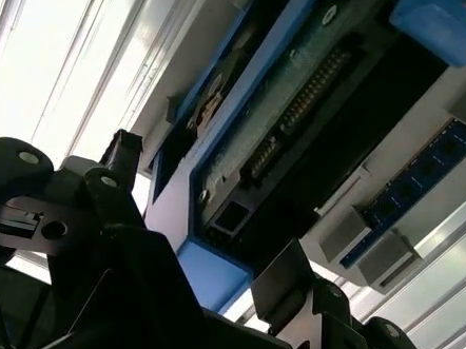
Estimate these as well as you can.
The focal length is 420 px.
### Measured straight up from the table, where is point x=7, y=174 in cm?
16.7

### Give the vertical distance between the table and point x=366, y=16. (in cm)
15.0

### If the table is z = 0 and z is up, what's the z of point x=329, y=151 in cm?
15.5

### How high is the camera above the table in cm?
24.8

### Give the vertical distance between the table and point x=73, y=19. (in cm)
0.0

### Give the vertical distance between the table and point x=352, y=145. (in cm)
15.5

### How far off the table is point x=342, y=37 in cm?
14.8

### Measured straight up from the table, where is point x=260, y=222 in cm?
15.5

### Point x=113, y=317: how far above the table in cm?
19.1

